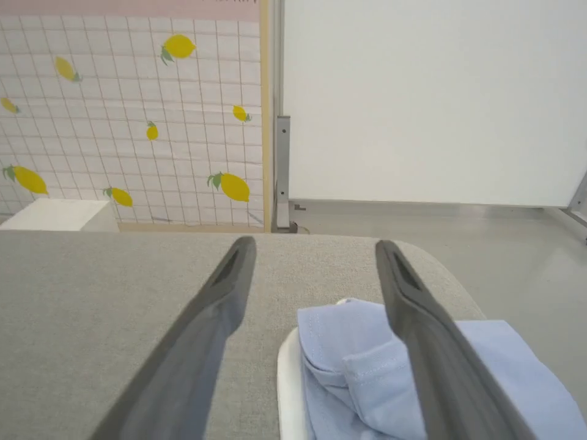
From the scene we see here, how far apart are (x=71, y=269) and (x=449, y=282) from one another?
0.447 metres

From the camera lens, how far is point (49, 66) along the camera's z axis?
2.237 ft

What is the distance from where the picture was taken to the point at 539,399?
0.216 m

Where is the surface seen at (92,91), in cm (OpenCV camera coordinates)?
(-47.3, -30.2, 71.1)

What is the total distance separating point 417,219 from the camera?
123.0 centimetres

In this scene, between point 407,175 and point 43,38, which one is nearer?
point 43,38

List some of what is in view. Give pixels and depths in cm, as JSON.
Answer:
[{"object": "plain white board", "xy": [463, 91], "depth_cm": 88.9}, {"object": "grey floor", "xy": [585, 293], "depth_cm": 87.4}]

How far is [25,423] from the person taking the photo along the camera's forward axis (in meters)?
0.203

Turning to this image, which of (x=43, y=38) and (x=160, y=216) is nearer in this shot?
(x=43, y=38)

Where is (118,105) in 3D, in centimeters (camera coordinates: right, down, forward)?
(-42.0, -27.5, 72.7)

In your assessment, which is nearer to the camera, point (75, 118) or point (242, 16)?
point (242, 16)

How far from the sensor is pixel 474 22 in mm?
794

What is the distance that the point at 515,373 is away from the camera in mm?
235

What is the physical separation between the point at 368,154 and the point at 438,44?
361 mm

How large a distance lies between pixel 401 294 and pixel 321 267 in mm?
290

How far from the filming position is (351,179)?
1.042 metres

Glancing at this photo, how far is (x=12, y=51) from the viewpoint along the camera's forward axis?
0.663 metres

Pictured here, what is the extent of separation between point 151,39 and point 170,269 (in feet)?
1.866
